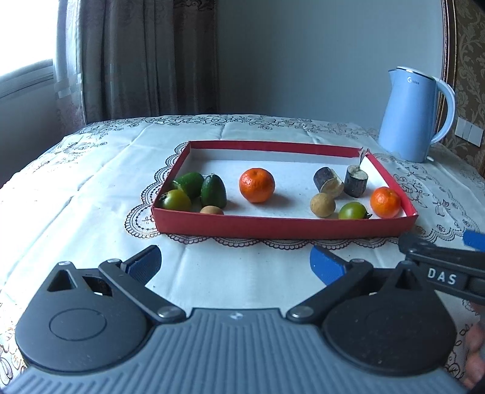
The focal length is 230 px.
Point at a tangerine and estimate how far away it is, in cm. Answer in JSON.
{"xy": [256, 182], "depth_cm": 26.2}
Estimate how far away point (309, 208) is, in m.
0.27
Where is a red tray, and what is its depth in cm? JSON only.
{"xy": [282, 160], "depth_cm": 37.4}
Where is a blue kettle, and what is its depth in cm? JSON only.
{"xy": [406, 134], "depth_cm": 42.3}
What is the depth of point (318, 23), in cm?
85.5
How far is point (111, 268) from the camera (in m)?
0.09
